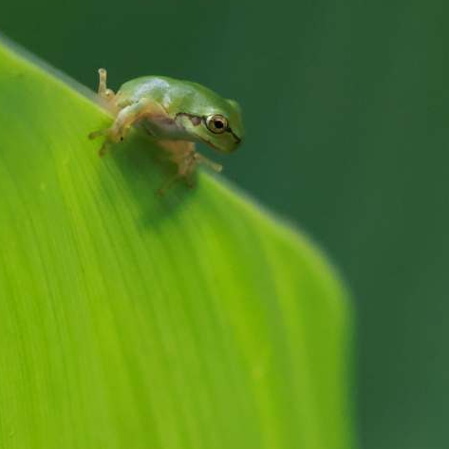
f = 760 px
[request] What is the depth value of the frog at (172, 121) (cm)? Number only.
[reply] 8.4
